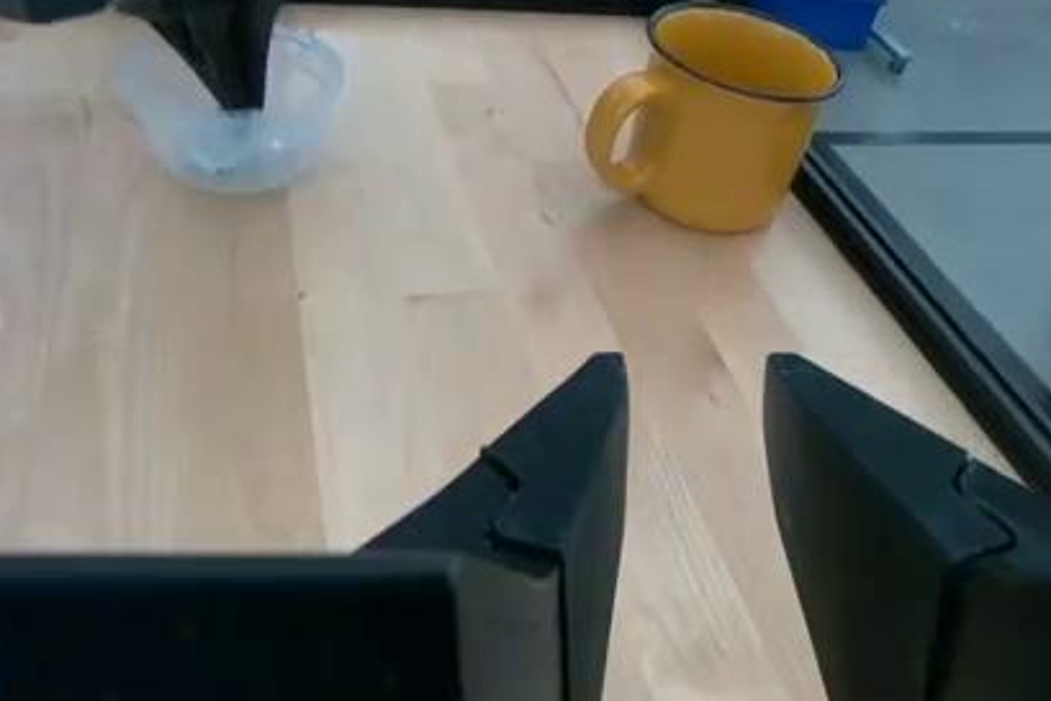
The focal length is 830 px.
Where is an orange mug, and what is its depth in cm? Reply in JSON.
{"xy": [684, 96], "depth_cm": 42.4}
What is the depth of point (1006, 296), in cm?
200.5
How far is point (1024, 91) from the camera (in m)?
3.010
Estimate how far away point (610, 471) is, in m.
0.080
